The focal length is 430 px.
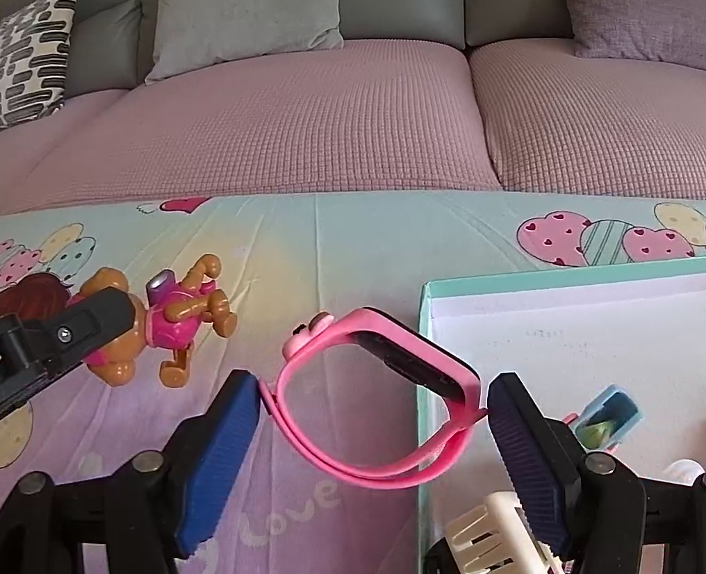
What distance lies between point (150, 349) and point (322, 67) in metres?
0.521

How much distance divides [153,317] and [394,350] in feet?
0.334

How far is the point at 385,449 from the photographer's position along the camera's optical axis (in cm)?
20.5

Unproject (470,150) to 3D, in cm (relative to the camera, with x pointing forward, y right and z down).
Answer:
(43.1, 12.6, -14.6)

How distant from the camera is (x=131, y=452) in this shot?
0.218 m

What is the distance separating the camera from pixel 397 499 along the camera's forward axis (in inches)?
7.32

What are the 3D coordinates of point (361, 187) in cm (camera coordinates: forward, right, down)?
(39.8, 0.8, -9.4)

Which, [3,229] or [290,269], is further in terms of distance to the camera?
[3,229]

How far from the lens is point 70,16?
2.520ft

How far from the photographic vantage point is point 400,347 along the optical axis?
122 mm

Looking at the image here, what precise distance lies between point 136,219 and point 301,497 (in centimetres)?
31.4

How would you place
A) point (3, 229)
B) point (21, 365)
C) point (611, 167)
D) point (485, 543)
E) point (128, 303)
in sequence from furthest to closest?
point (3, 229) > point (611, 167) > point (128, 303) > point (485, 543) > point (21, 365)

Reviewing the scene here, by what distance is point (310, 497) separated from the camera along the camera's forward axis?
19.3 cm

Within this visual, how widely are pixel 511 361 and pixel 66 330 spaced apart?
0.697ft

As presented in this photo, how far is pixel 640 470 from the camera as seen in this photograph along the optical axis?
16.3 cm

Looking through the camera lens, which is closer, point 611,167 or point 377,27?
point 611,167

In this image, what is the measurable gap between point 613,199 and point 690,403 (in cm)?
19.3

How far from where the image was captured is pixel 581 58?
0.555m

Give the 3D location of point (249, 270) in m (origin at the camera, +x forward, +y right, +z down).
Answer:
(0.306, -0.076, -0.011)

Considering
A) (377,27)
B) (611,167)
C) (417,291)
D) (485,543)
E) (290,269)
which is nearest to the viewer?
(485,543)

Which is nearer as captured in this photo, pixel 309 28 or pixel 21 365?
pixel 21 365

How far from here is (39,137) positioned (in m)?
0.712

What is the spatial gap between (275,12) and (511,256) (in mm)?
650
